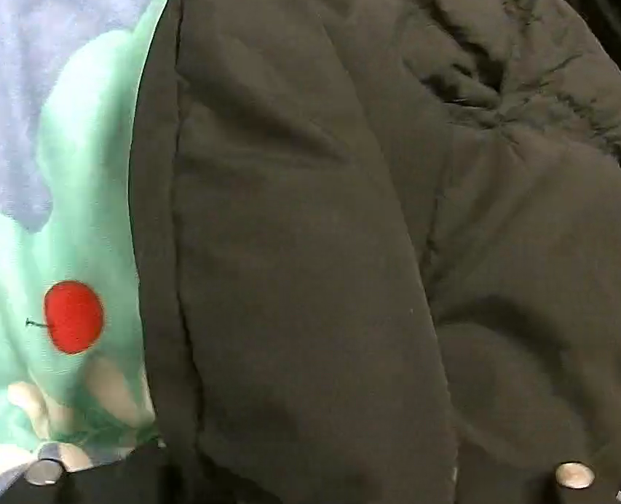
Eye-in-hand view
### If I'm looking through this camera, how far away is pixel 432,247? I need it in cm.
Approximately 13 cm.

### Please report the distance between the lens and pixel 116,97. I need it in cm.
Approximately 12 cm.

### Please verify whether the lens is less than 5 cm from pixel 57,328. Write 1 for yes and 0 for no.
0

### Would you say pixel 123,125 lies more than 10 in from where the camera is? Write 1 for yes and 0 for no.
0

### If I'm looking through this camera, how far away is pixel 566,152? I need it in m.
Approximately 0.17 m.

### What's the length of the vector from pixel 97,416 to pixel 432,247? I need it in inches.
Approximately 4 in.

